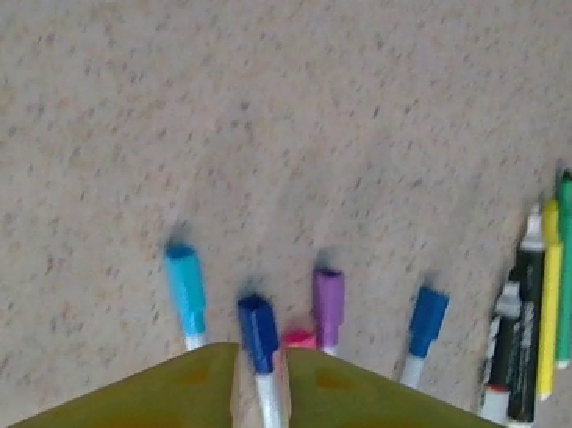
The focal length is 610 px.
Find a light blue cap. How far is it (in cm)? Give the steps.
Location: (183, 271)
Edge pixels: (178, 244), (196, 335)
Size in pixels = sqrt((196 - 178)**2 + (335 - 244)**2) = 93 px
Physical size ~ 3.7 cm
Depth = focal length * physical size / size in pixels = 610 * 3.7 / 93 = 24.3 cm
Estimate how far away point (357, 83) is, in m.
0.283
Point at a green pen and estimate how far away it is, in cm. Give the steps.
Location: (566, 188)
Edge pixels: (567, 364), (569, 171)
Size in pixels = sqrt((569 - 567)**2 + (364 - 171)**2) = 193 px
Physical size ~ 12.0 cm
Depth = focal length * physical size / size in pixels = 610 * 12.0 / 193 = 37.9 cm
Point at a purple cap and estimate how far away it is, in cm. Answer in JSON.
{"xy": [330, 281], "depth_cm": 27.3}
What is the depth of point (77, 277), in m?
0.227
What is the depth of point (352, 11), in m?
0.276
